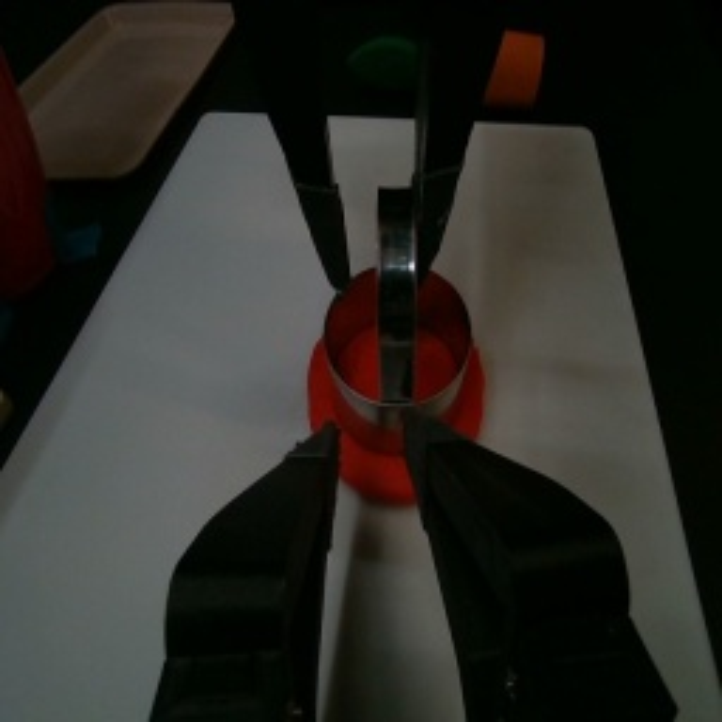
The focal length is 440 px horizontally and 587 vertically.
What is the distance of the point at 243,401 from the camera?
7.43 inches

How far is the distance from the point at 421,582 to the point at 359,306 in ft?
0.252

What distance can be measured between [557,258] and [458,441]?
133 millimetres

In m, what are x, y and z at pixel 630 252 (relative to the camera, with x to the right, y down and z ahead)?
(0.132, -0.040, 0.214)

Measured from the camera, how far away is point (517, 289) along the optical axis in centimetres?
20.7

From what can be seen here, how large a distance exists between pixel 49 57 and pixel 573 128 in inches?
17.21

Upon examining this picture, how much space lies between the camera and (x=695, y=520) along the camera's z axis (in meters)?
0.150

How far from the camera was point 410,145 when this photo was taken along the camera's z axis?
27.1 centimetres

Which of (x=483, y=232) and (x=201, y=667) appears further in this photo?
(x=483, y=232)

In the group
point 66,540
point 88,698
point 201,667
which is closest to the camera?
point 201,667

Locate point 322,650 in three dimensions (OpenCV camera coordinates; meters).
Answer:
(-0.012, 0.068, 0.139)

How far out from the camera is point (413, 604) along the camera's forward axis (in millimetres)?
144

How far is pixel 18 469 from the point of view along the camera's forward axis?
0.181m

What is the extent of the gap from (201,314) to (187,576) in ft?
0.520

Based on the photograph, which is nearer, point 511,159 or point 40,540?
point 40,540

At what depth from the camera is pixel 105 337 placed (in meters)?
0.213

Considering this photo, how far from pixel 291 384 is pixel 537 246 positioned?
0.432 feet

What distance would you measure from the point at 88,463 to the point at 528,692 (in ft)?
0.585

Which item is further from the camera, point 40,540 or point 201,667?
point 40,540

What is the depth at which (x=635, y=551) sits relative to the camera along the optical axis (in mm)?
146

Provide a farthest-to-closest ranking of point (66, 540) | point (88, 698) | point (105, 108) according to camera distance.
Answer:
point (105, 108)
point (66, 540)
point (88, 698)

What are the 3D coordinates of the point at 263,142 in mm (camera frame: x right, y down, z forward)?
(-63, -107, 286)

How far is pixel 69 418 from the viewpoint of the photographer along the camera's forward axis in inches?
7.54
